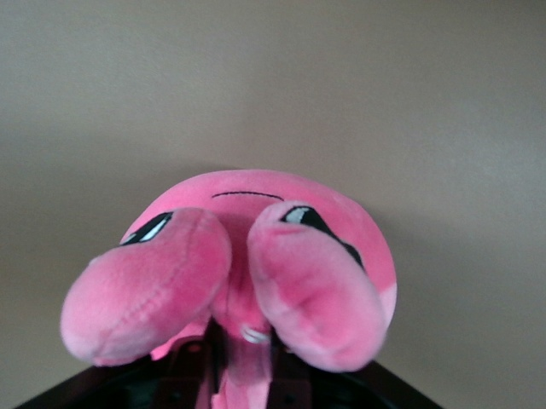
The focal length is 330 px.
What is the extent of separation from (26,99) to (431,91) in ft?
1.05

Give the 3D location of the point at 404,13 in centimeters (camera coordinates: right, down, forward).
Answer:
(9.8, -14.6, 24.7)

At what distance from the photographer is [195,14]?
249 millimetres

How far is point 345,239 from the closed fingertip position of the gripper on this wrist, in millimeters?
81

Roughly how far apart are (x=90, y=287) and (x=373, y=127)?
228mm

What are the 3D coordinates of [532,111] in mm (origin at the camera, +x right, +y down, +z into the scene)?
(203, -75, 257)

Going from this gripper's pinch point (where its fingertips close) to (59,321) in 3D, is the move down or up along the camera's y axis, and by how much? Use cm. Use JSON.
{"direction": "down", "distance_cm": 4.4}

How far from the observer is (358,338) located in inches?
3.76

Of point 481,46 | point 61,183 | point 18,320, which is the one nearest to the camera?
point 481,46

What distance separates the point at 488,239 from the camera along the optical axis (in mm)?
275

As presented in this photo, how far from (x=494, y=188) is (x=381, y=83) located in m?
0.13

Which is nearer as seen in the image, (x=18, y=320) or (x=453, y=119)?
(x=453, y=119)

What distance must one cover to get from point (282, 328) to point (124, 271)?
0.05 metres

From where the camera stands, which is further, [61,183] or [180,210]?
[61,183]

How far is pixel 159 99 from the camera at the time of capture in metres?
0.26

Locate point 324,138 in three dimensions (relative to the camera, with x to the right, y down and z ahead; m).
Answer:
(0.039, -0.054, 0.263)

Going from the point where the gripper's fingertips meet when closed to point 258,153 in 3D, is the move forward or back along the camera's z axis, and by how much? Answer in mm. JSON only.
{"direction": "forward", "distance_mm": 102}

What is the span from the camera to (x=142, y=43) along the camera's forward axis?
0.25m

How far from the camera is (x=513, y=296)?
28.3cm

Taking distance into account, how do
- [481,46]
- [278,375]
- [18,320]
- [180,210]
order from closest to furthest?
[278,375] < [180,210] < [481,46] < [18,320]

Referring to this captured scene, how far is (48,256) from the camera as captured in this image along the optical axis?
0.28 m

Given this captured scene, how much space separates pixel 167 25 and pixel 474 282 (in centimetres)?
32.7

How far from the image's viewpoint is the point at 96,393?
0.311ft

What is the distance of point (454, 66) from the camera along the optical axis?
25.3cm

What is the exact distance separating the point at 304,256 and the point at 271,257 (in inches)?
0.43

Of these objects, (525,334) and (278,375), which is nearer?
(278,375)

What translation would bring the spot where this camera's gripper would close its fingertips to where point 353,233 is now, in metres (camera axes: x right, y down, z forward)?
(0.063, -0.041, 0.057)
